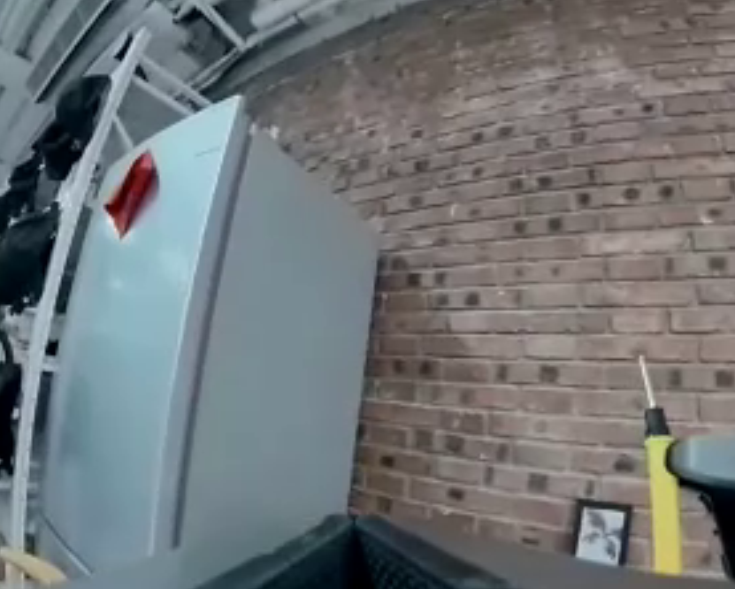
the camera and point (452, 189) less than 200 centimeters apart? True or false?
true
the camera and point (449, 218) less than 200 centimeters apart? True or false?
true
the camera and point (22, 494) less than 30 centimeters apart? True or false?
false
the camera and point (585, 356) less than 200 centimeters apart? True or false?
true
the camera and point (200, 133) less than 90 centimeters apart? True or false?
true
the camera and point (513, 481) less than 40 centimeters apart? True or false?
false
